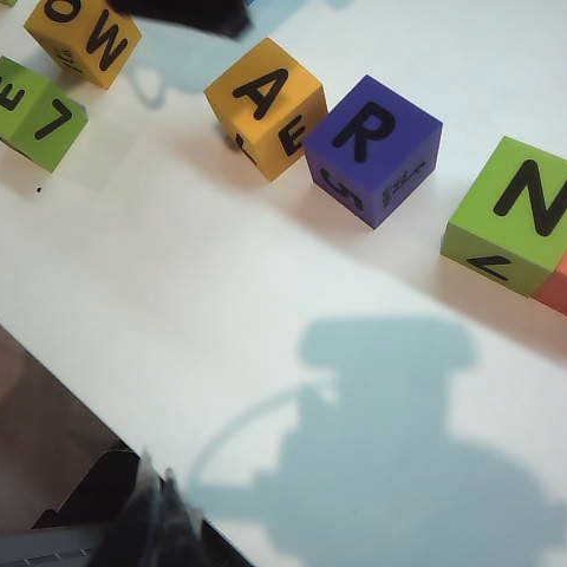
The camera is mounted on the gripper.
To line the hand up with the yellow-orange cube @ (x=267, y=100), how far left or right, and how far up or down?
Go 3.6 centimeters to the right and 1.0 centimeters up.

How far must the jaws travel forward to reach the level of the green block @ (x=512, y=230)?
Roughly 16.3 centimeters.

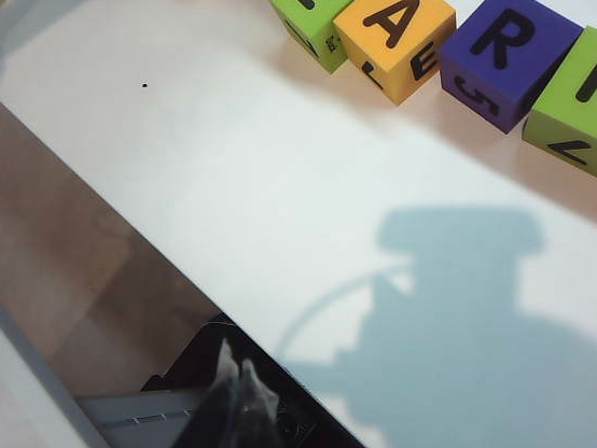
To line the hand up with the yellow-orange cube @ (x=393, y=28), how far left or right, and how far up or down?
Go 6.7 centimeters to the right and 1.3 centimeters up.

How far must the jaws travel forward to reach the level of the purple cube @ (x=499, y=60)?
Roughly 19.5 centimeters.

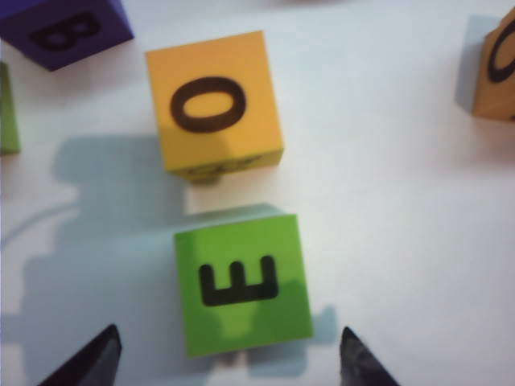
To line the hand up with the yellow-orange cube @ (x=212, y=86), how far left or right, and how far up or down?
Go 1.3 centimeters to the left and 4.5 centimeters up.

How far must the jaws travel forward to reach the level of the green block @ (x=244, y=293)?
Roughly 4.3 centimeters.

